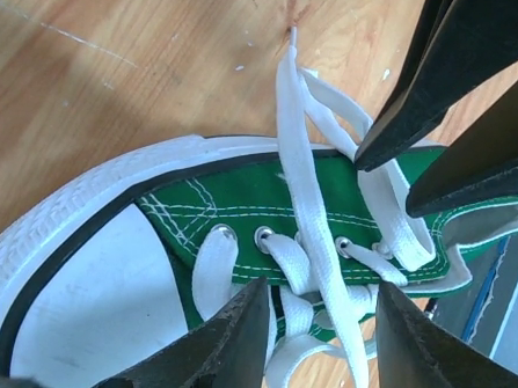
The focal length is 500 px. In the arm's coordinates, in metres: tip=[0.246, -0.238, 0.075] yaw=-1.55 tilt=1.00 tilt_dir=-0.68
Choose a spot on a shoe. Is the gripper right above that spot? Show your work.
Shoe: pixel (199, 214)
Going straight down, the gripper lands at: (278, 275)
Gap right in the image ~ -0.021 m
Gap up in the image ~ 0.020 m
Image right, in the arm's axes = (cos(yaw), sin(yaw)) = (cos(-1.55), sin(-1.55)) = (0.021, -1.000)
Image up, in the arm's axes = (-sin(yaw), cos(yaw)) = (1.000, 0.021)
Move = gap right * image right + gap up * image up = -0.021 * (0.021, -1.000) + 0.020 * (1.000, 0.021) = (0.020, 0.021) m
Target = tip + move = (0.246, -0.238) + (0.020, 0.021) = (0.266, -0.217) m
Length of the move = sqrt(0.020**2 + 0.021**2) = 0.029 m
Lined up (within 0.02 m)? 0.029 >= 0.02, so no
